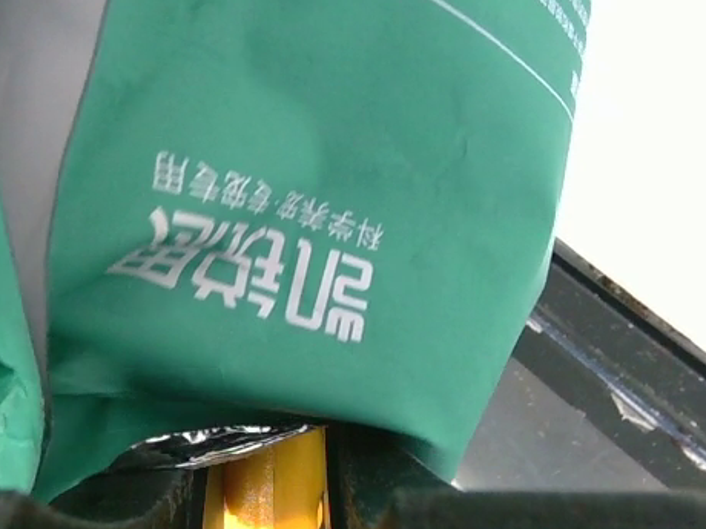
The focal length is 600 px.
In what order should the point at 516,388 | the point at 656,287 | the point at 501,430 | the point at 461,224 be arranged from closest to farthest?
the point at 461,224 < the point at 656,287 < the point at 516,388 < the point at 501,430

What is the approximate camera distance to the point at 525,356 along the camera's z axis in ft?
1.601

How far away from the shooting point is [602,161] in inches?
12.63

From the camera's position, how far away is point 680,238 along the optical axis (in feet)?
1.029

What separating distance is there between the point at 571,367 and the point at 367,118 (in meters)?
0.402

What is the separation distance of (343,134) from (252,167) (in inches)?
0.61

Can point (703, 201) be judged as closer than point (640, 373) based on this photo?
Yes

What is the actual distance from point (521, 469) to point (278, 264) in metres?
0.612

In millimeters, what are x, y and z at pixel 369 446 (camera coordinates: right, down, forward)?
(2, 28, 91)

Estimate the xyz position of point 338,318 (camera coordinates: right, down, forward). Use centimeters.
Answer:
(-0.2, 0.8, 9.0)

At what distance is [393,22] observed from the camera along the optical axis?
94mm

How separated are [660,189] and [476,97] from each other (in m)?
0.240

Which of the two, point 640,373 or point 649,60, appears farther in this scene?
point 640,373

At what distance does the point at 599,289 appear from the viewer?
0.386 meters

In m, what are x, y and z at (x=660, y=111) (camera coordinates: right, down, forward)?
(0.136, -0.068, 0.281)

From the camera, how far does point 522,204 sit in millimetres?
109

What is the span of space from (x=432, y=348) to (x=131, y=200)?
0.051 m

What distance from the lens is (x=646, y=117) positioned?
0.288 metres

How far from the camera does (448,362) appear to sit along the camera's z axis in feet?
0.329

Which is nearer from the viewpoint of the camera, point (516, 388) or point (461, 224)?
point (461, 224)

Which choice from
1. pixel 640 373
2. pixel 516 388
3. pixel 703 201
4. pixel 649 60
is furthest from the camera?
pixel 516 388

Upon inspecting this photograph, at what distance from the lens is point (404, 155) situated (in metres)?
0.095

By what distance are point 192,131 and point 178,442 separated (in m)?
0.046
